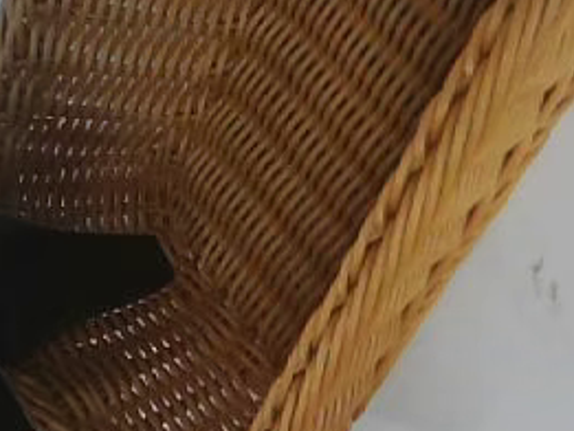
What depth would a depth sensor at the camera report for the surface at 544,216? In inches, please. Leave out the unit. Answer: 13
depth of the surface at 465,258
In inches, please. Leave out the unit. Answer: 14
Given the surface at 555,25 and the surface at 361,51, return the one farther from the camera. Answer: surface at 361,51
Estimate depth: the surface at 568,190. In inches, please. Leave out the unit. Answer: 13
